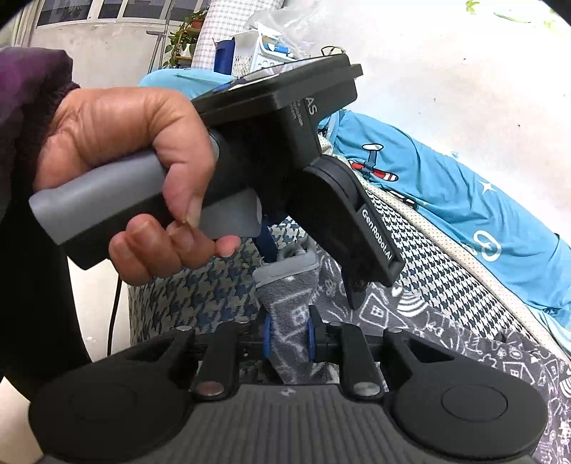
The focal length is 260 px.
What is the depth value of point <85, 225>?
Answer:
About 8.9 cm from the camera.
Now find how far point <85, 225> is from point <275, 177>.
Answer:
Roughly 9.9 cm in a straight line.
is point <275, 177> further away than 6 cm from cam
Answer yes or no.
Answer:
yes
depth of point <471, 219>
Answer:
That's 47.1 cm.
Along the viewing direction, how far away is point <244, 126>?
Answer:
Roughly 12.0 cm.
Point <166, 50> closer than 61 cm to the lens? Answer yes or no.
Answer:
no
